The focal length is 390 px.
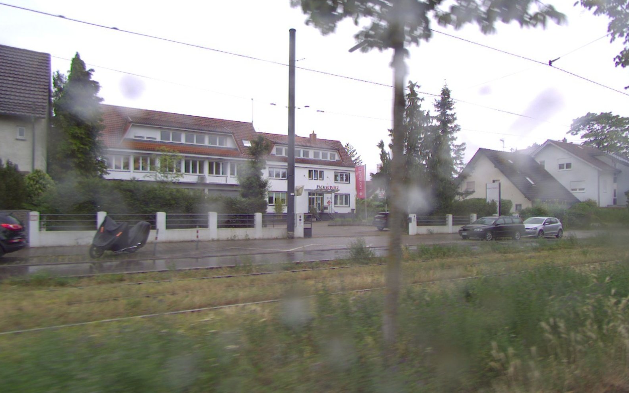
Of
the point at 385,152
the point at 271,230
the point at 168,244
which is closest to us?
the point at 168,244

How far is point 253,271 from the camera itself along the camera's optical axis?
10.2 m

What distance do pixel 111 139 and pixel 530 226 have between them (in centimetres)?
3838

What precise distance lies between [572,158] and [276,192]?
128ft

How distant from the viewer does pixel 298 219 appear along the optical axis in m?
22.4

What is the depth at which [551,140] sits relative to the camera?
54565 millimetres

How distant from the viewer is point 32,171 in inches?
716

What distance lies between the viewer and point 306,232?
2305cm

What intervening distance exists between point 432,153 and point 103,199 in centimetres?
2202

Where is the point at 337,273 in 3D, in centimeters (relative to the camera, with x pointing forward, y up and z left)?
(947, -179, -56)

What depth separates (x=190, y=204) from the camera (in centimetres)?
1964

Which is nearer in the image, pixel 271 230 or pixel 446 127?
pixel 271 230

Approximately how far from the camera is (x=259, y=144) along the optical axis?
21961 millimetres

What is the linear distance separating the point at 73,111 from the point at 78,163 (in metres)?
3.28

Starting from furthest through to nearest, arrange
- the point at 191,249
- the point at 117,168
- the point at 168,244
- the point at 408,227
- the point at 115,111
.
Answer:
the point at 115,111, the point at 117,168, the point at 408,227, the point at 168,244, the point at 191,249

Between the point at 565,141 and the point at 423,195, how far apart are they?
39764mm

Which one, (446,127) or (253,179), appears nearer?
(253,179)

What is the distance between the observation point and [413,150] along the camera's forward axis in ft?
96.1

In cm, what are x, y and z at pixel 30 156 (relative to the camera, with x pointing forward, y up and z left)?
(1973, 198, 1464)

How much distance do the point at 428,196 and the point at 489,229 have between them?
18.4 feet

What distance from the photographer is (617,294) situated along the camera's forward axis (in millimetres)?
4730

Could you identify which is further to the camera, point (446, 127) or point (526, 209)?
point (526, 209)

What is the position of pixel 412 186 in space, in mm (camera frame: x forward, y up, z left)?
(26887, 619, -6635)
